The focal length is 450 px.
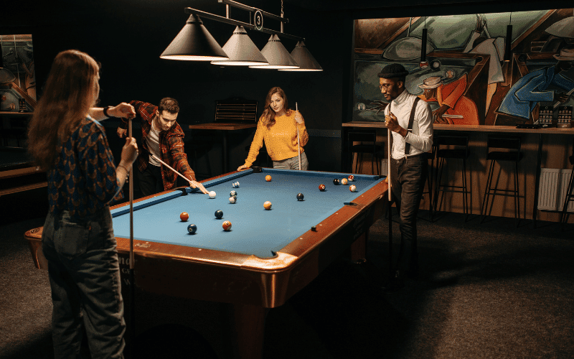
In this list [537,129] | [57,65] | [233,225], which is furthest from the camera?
[537,129]

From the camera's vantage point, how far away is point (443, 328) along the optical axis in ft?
9.11

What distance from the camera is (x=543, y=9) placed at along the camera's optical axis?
529 cm

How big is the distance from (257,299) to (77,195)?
0.77m

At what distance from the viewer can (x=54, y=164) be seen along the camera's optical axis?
1.67 metres

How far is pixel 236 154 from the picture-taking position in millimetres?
7148

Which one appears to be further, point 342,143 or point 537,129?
point 342,143

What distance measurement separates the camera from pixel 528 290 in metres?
3.37

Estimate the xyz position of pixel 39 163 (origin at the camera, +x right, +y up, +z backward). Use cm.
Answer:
(-91, 6, -167)

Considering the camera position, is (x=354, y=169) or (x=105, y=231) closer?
(x=105, y=231)

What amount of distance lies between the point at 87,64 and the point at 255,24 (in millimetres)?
1782

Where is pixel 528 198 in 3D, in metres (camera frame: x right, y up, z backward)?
(2.98, -0.23, -5.57)

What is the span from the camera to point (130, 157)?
1755 millimetres

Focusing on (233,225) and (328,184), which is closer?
(233,225)

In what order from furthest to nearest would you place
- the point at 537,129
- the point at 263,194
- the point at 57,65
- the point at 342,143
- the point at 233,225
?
the point at 342,143, the point at 537,129, the point at 263,194, the point at 233,225, the point at 57,65

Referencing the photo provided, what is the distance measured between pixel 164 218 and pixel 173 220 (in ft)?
0.22

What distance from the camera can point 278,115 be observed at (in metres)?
4.43

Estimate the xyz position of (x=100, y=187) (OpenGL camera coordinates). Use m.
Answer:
(-0.68, -0.03, -1.64)

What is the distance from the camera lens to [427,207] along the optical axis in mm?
6020

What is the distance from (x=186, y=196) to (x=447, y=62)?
4227 mm

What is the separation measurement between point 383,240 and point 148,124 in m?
2.53

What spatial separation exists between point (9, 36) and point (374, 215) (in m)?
9.41

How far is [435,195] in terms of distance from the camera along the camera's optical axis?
5734 mm
